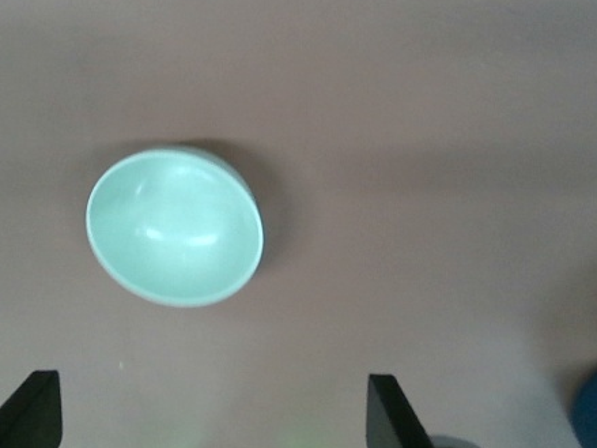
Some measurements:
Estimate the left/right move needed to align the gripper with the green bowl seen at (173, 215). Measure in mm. left by 54
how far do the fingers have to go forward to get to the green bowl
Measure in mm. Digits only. 284
